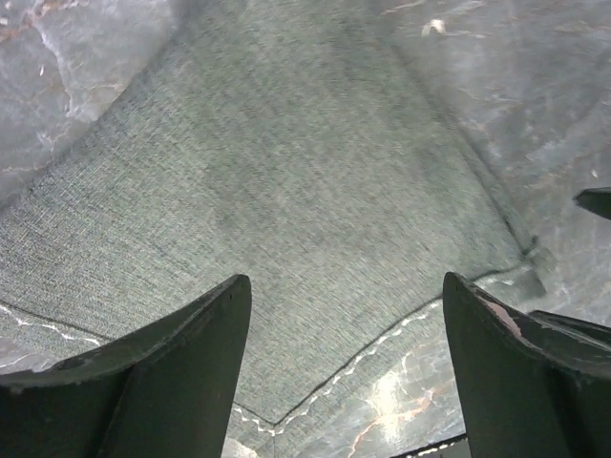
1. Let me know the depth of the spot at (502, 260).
I'd say 27.9 cm.
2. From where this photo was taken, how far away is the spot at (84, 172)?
Estimated at 21.7 cm.
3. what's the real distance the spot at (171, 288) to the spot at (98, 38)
Roughly 13.3 cm in a straight line.
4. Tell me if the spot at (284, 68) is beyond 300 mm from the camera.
no
